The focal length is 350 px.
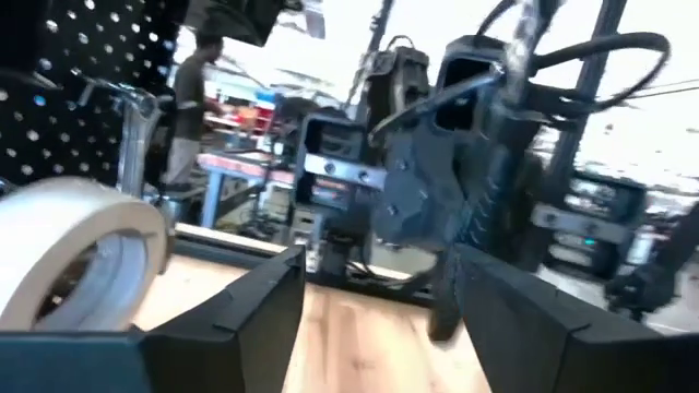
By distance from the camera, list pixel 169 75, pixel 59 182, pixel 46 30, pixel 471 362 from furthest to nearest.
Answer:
pixel 471 362 → pixel 169 75 → pixel 46 30 → pixel 59 182

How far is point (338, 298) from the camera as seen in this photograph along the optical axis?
61.9 cm

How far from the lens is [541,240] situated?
0.600 ft

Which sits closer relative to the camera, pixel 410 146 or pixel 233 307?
pixel 233 307

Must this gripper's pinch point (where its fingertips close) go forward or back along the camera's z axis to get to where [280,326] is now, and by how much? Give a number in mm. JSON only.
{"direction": "back", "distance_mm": 30}

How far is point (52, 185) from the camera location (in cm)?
18.3

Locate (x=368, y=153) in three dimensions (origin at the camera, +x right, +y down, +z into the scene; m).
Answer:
(0.010, -0.027, 0.207)

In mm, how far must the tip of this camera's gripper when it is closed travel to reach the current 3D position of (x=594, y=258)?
140

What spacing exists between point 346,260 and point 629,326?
23.76 inches

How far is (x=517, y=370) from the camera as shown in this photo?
7.4 cm

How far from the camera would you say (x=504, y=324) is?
0.078 m

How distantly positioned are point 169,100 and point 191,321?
0.290m

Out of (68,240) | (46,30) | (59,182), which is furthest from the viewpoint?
(46,30)

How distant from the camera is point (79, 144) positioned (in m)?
0.277

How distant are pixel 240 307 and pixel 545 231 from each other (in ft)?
0.549

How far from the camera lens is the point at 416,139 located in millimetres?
174

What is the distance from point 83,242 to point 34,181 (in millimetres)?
128

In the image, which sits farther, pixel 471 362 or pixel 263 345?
pixel 471 362

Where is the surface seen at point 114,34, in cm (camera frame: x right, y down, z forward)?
(-19.4, -13.5, 28.6)

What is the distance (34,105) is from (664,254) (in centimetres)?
94.8

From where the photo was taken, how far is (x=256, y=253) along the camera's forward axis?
0.683 meters

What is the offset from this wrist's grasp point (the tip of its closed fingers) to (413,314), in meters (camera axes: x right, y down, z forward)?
(0.099, 0.186, 0.518)

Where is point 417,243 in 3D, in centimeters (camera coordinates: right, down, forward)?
(3.1, 2.1, 16.9)

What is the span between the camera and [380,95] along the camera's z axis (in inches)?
20.98

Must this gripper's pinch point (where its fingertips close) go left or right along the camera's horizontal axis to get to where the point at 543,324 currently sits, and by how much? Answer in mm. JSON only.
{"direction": "right", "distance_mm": 25}
